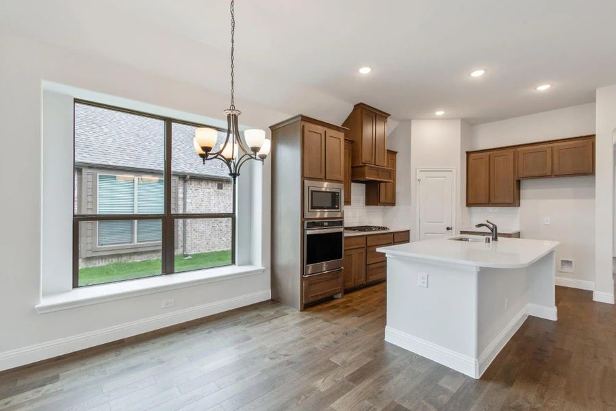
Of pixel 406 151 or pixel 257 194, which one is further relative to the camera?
pixel 406 151

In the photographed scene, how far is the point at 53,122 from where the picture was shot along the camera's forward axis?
105 inches

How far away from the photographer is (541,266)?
3.35 meters

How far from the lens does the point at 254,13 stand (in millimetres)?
2469

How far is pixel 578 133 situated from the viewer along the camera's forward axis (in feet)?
15.2

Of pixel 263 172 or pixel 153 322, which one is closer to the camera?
pixel 153 322

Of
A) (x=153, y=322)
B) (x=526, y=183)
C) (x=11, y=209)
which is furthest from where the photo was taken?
(x=526, y=183)

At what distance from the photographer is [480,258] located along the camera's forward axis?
7.18ft

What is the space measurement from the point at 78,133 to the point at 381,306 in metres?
3.92

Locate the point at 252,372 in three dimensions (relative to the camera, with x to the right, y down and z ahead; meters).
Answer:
(-0.43, 1.32, 2.25)

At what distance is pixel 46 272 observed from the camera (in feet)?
8.73

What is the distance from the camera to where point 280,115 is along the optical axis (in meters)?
4.02

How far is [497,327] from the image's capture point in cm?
261

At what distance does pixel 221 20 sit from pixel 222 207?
2.17 metres

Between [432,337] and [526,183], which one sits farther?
[526,183]

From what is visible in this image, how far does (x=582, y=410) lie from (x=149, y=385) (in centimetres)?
292

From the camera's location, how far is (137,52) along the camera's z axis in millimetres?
2738

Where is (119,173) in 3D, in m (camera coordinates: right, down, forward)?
(-2.02, -0.34, 3.06)

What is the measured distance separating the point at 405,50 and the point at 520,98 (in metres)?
2.54

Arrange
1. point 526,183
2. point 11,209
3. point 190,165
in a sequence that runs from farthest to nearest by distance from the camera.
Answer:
point 526,183, point 190,165, point 11,209

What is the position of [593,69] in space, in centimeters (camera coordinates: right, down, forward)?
(343, -163, 345)

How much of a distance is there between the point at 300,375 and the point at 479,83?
412 centimetres

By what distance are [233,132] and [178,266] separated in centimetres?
213
